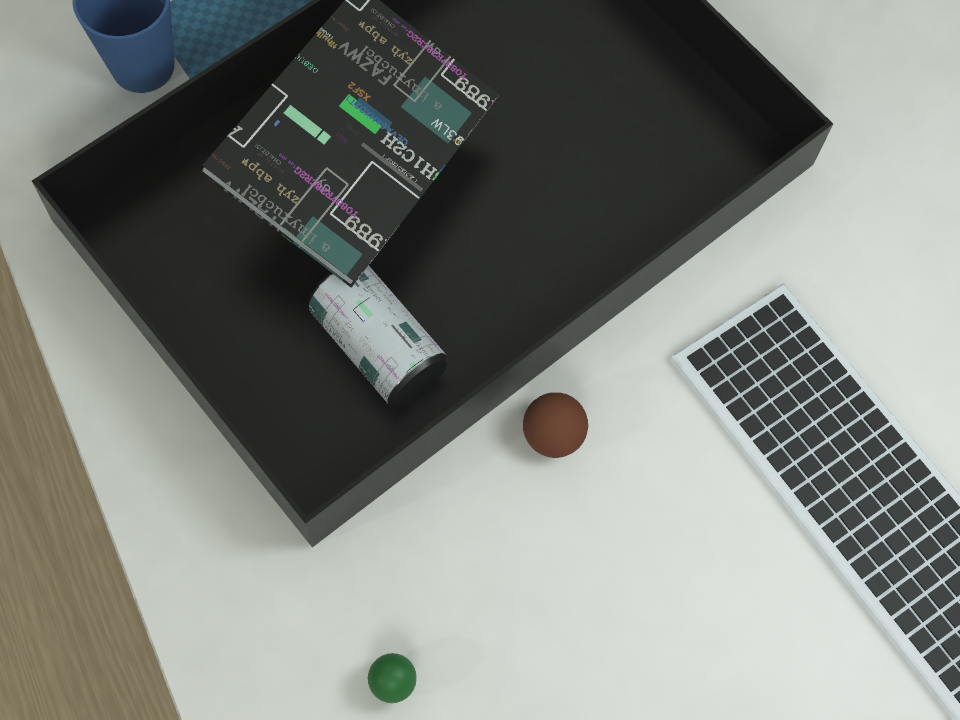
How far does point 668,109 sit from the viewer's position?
141.7 cm

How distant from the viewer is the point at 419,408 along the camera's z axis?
4.241 feet

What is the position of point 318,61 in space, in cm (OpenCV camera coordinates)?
(-14.3, -26.4, 129.3)

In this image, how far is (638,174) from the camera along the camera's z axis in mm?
1388

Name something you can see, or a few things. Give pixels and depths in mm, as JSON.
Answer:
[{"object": "book", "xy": [350, 136], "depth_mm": 1284}, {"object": "can", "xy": [378, 336], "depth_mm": 1247}]

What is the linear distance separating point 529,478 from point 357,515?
153 millimetres

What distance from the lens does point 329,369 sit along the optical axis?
1.30 metres

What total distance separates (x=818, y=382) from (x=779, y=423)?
0.06 m

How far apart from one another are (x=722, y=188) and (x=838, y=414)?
0.25 meters

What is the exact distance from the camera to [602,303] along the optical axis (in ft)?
4.17

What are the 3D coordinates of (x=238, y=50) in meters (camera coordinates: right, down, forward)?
(-0.222, -0.284, 1.341)

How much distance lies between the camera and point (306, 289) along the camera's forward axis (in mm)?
1332

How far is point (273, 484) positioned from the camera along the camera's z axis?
1190 millimetres

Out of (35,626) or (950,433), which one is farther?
(35,626)

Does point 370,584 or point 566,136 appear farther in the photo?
point 566,136

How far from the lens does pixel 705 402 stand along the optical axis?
1.30 meters

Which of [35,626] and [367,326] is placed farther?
[35,626]

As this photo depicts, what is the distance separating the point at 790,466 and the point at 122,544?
57.9 centimetres
